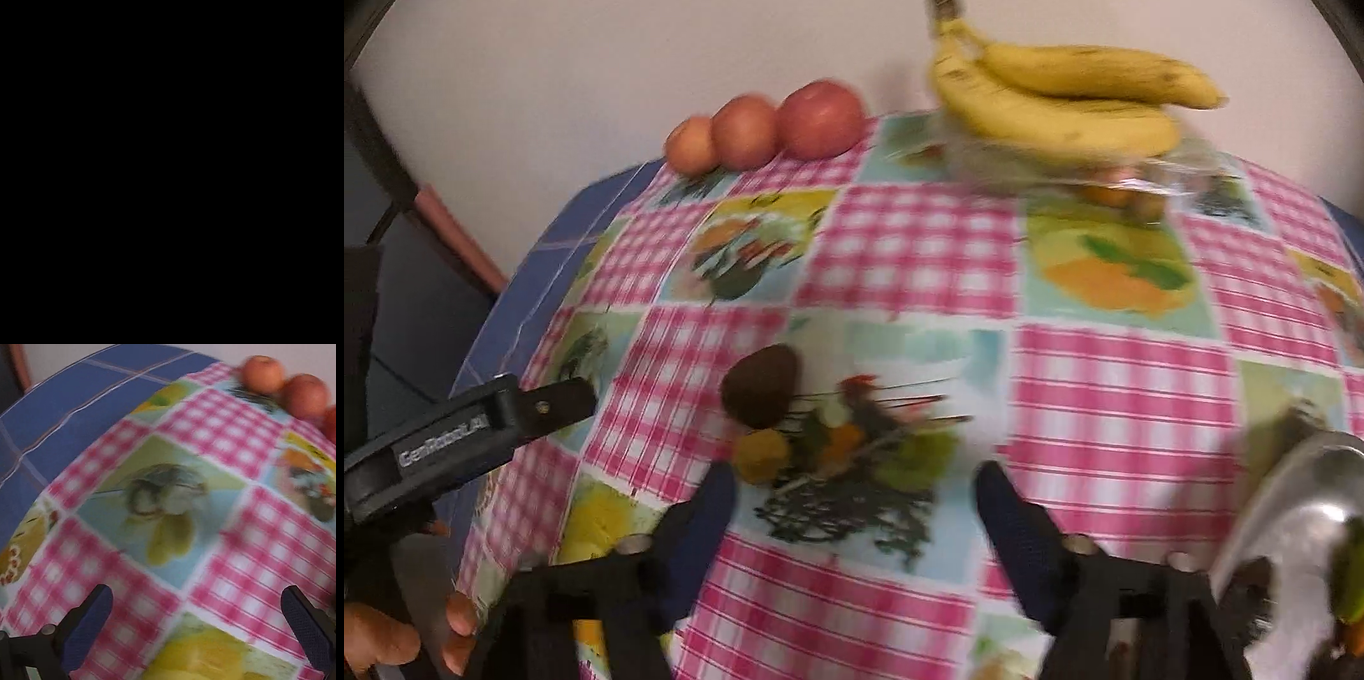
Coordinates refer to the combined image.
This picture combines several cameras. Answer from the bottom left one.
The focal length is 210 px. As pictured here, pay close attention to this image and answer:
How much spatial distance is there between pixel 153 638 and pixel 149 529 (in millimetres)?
86

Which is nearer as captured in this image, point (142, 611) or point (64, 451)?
point (142, 611)

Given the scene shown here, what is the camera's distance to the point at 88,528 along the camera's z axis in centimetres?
16.8

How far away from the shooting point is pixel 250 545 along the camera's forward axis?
159mm

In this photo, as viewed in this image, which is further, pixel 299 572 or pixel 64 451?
pixel 64 451

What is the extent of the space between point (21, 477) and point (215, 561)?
0.231m

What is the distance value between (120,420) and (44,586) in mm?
196

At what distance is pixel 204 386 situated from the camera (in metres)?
0.258

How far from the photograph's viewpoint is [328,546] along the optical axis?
0.500 feet

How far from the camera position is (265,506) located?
0.567 ft

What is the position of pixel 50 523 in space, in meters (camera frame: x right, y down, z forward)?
(-0.110, 0.009, 0.170)

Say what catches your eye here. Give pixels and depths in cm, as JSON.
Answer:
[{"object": "apples", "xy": [306, 395], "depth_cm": 20.3}]

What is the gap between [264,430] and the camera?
21.7cm

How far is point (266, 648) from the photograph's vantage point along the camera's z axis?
12.1cm

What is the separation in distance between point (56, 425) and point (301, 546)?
32.3 centimetres

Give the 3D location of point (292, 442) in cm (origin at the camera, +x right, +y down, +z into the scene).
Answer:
(15.0, -9.0, 21.1)

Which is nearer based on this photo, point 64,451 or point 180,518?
point 180,518

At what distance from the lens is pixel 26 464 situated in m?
0.205
